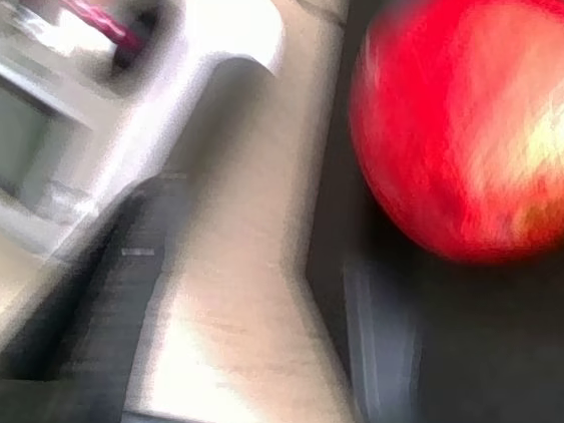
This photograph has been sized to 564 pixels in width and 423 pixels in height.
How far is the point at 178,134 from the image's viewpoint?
11.99 inches

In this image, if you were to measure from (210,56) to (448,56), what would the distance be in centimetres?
13.5

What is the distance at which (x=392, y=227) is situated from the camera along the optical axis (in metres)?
0.250

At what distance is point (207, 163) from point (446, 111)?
0.525ft

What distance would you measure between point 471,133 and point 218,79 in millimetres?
152

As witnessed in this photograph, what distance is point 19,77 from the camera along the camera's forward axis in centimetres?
32.3

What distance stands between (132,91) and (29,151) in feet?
0.192

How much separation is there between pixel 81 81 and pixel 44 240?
0.074 metres

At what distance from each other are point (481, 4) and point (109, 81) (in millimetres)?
177

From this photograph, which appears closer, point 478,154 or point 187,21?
point 478,154

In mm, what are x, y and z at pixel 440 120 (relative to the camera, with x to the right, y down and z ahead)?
(47, -27, 186)

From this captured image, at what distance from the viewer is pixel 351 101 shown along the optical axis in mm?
268

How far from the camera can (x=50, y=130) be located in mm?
307

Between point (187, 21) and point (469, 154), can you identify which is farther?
point (187, 21)

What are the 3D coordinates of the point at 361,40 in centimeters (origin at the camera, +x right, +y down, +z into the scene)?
(3.4, -7.3, 27.4)

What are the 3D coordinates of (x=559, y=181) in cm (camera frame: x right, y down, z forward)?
(8.3, -0.9, 18.4)

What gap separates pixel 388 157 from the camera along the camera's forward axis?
0.202m

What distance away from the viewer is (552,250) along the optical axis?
22.0 centimetres

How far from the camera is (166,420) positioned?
0.286m

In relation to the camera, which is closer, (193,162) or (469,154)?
(469,154)

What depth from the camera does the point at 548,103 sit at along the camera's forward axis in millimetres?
180
